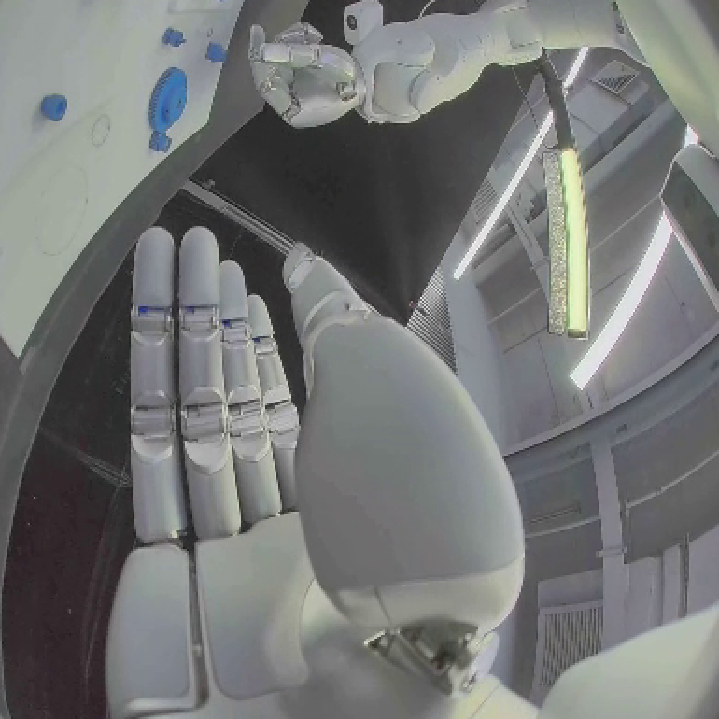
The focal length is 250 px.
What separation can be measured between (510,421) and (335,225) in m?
2.306

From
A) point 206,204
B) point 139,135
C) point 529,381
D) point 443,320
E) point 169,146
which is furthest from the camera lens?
point 529,381

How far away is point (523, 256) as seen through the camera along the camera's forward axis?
2880 millimetres

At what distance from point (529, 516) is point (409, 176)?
2.416 m

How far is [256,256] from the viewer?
2.763 feet

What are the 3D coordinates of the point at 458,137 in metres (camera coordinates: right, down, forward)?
(0.533, -0.898, 1.060)

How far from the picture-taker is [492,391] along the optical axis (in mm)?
2209

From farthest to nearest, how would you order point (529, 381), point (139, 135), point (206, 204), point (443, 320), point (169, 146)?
point (529, 381)
point (443, 320)
point (206, 204)
point (169, 146)
point (139, 135)

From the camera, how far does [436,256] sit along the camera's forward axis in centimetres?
135.6

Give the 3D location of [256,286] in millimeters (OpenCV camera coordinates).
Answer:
(-357, -207, 819)

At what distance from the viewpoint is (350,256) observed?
1.202 m

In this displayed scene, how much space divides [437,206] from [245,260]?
987 millimetres

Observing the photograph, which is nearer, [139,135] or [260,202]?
[139,135]

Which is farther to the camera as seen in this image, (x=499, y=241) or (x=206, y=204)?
(x=499, y=241)

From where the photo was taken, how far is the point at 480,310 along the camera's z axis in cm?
273.6

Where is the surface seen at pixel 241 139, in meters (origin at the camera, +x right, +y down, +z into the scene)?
(-0.461, -0.736, 0.810)

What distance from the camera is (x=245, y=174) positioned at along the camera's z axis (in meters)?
0.879

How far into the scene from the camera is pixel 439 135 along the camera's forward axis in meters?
1.034

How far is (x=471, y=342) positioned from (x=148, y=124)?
2.393 metres

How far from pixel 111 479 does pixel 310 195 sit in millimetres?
1138

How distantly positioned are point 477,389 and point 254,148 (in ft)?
6.626

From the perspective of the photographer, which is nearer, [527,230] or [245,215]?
[245,215]

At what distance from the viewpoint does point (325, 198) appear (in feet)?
3.412
